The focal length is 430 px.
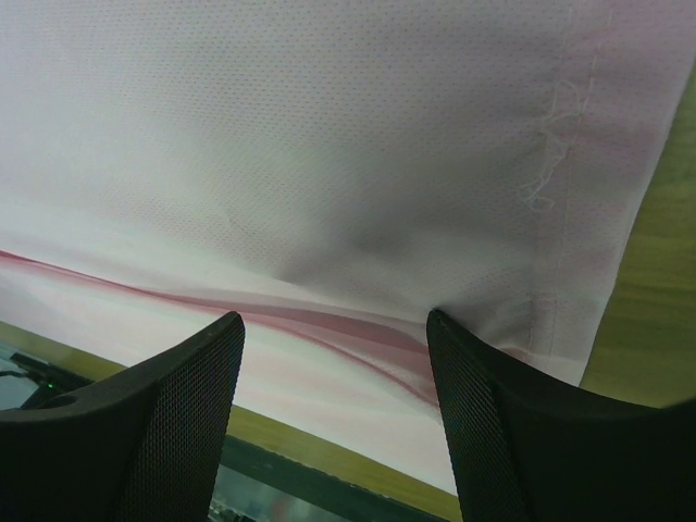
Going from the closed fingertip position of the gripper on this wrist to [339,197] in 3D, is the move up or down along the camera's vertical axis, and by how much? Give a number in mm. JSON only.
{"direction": "up", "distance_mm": 39}

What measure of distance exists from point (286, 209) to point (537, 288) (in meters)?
0.08

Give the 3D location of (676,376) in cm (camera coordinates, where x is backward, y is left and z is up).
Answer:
(-12.4, -9.6, -3.3)

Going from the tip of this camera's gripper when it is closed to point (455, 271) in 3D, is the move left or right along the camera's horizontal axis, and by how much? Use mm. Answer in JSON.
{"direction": "right", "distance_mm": 36}

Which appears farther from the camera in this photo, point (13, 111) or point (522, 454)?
point (13, 111)

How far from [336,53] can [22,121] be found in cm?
13.7

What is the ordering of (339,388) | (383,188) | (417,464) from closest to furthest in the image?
(383,188)
(339,388)
(417,464)

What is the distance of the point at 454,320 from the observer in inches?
5.41

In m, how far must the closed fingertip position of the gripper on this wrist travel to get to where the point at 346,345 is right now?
0.03

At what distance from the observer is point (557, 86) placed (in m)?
0.08

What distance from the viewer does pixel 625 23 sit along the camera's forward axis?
0.237 feet

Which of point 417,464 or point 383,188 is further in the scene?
point 417,464

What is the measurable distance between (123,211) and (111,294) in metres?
0.09

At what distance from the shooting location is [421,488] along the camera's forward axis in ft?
0.96

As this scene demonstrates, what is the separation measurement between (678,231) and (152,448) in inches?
4.68

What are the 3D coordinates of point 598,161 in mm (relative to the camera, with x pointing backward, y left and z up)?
(-88, -52, 21)

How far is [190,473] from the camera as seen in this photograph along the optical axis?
99mm

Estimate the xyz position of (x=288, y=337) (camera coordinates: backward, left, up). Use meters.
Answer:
(-0.187, 0.027, -0.033)

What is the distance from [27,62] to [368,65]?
11.7cm

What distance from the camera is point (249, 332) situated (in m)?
0.20

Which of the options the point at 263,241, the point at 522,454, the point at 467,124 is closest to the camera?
the point at 522,454

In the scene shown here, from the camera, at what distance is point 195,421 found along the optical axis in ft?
0.34

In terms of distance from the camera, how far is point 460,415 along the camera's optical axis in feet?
0.34

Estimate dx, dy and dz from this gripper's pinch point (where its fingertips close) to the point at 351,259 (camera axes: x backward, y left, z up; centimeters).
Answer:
(0.9, -0.6, 2.1)

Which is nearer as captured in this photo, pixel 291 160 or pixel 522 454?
pixel 522 454

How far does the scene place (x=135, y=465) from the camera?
0.245ft

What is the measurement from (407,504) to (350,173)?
0.31 m
